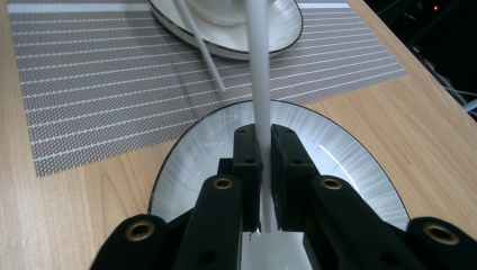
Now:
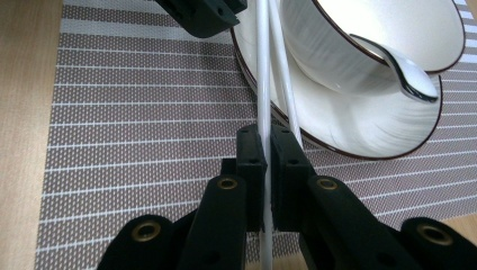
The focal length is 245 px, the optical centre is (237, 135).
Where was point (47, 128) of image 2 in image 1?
[17, 72]
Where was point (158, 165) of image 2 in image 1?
[110, 86]
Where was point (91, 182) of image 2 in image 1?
[62, 101]
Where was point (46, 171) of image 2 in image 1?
[24, 98]
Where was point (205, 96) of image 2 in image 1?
[136, 43]
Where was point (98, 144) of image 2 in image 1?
[61, 78]
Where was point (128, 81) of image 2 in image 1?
[74, 39]
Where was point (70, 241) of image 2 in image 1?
[55, 136]
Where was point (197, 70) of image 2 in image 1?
[126, 28]
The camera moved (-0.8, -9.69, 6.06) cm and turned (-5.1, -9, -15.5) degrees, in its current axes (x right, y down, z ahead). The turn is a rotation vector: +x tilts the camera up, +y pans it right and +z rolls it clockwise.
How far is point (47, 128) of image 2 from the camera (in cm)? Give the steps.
In image 1: (17, 72)
Lens distortion: small
Without the rotation = (17, 72) rotated by (5.1, 9, 15.5) degrees = (96, 9)
Shift in y = 9 - 128 = -119 px
Pixels from centre = 9 - 135 = -126 px
Depth = (focal length * move down - pixels from centre * move ahead) / shift = (245 * (-9.69) - (-126) * 6.06) / (-119) = (-2374.05 - (-763.56)) / (-119) = -1610.49 / (-119) = 13.5 cm
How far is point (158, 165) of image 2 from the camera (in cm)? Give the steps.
In image 1: (110, 86)
Lens distortion: small
Without the rotation = (110, 86) rotated by (5.1, 9, 15.5) degrees = (172, 40)
Shift in y = 40 - 165 = -125 px
Pixels from centre = 40 - 135 = -95 px
Depth = (focal length * move down - pixels from centre * move ahead) / shift = (245 * (-9.69) - (-95) * 6.06) / (-125) = (-2374.05 - (-575.7)) / (-125) = -1798.35 / (-125) = 14.4 cm
